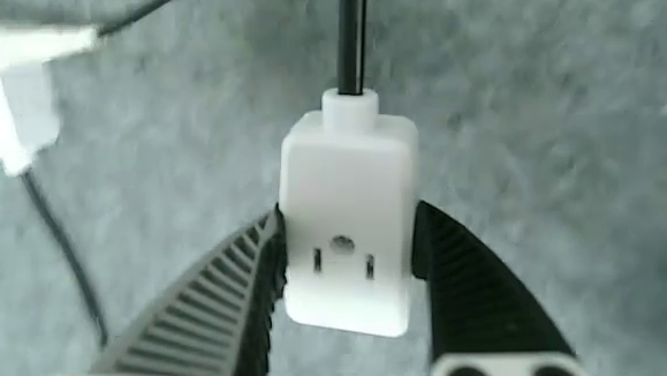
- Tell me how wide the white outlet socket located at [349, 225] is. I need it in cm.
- 3.1 centimeters
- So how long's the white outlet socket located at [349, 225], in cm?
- 5.6 centimeters
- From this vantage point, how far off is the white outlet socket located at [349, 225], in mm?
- 120 millimeters
